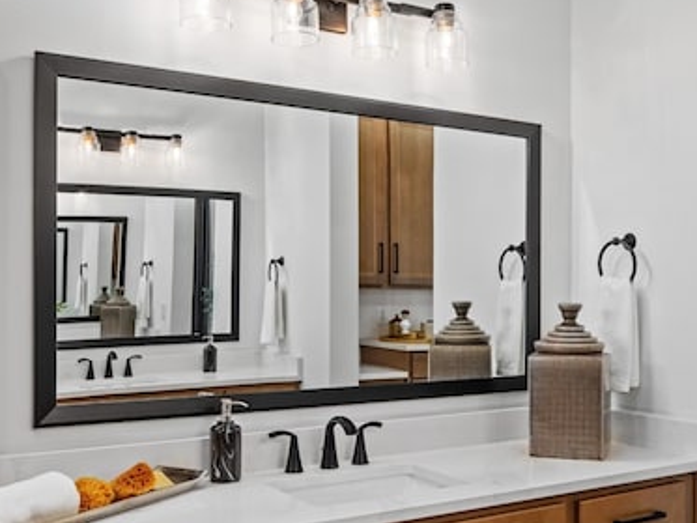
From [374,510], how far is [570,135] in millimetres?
1514

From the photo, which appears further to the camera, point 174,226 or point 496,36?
point 496,36

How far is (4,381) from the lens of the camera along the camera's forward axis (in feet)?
6.38

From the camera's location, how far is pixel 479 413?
8.38ft

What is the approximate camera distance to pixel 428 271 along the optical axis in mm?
2502

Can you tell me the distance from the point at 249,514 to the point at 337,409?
1.99 feet

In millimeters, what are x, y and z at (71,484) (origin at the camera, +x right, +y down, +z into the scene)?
(-524, 426, 1705)

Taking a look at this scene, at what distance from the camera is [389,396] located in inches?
95.1

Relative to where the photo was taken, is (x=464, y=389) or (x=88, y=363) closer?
(x=88, y=363)

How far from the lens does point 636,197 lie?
2.54 m

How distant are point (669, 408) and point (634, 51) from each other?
107 cm

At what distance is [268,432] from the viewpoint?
221 cm

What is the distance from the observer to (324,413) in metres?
2.32

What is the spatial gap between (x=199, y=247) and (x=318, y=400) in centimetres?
51

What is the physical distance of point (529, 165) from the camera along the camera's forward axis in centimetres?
268

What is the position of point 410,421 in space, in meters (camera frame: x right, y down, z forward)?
(0.17, 0.45, 2.43)

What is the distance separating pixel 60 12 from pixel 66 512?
43.3 inches

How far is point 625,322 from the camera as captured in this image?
2439 millimetres

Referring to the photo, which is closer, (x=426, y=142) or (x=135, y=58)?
(x=135, y=58)

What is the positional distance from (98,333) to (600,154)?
5.14ft

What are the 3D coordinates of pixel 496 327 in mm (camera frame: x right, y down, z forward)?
(448, 201, 2613)
